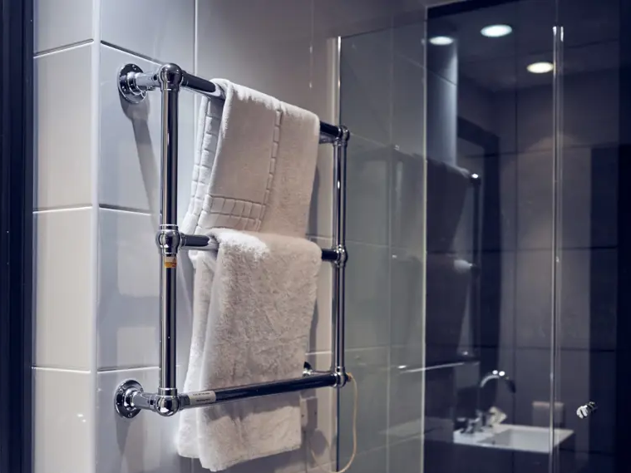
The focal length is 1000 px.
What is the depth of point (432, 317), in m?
2.468
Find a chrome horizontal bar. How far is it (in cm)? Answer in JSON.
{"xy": [202, 399], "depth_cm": 192.8}
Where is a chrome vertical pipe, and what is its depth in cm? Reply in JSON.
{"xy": [167, 225], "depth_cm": 188.8}
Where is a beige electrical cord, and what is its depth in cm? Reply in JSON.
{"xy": [353, 427], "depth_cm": 254.6}
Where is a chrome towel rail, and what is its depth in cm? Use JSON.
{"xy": [204, 243], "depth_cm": 196.4}
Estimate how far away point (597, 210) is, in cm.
224.9
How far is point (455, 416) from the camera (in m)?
2.424
